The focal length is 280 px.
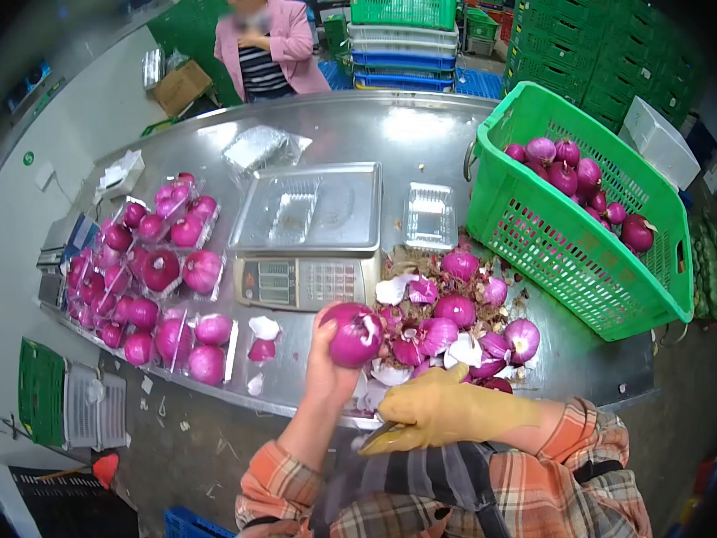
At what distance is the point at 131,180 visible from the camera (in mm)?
894

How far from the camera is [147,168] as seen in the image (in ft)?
3.535

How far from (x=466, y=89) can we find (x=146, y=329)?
2833 mm

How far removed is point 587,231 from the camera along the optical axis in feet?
1.078

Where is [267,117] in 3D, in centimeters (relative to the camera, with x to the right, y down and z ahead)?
(-39.1, -66.7, 102.8)

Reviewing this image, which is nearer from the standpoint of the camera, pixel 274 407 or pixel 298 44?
pixel 274 407

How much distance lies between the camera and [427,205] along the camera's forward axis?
2.227 feet

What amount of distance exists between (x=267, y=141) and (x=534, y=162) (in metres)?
0.724

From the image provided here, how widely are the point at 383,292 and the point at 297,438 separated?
33.3cm

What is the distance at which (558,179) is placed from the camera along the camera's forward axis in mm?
521

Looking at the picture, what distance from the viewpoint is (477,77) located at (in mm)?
2079

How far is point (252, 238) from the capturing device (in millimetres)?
577

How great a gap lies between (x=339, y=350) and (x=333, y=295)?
26.1 centimetres

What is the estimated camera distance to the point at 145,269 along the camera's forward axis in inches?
20.61

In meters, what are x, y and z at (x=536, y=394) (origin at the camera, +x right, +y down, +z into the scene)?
(0.391, 0.270, 0.460)

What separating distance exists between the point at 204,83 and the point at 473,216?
2.344 meters

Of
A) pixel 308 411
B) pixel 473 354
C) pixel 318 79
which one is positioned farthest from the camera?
pixel 318 79

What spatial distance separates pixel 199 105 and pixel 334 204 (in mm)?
2052

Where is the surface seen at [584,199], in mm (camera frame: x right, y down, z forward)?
(639, -198, 559)

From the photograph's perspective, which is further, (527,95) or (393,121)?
(393,121)

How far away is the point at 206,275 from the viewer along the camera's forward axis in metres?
0.603

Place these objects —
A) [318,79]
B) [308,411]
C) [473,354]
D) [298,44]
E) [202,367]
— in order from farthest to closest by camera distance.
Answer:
[318,79] > [298,44] > [202,367] > [473,354] > [308,411]

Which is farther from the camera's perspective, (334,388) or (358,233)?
(358,233)
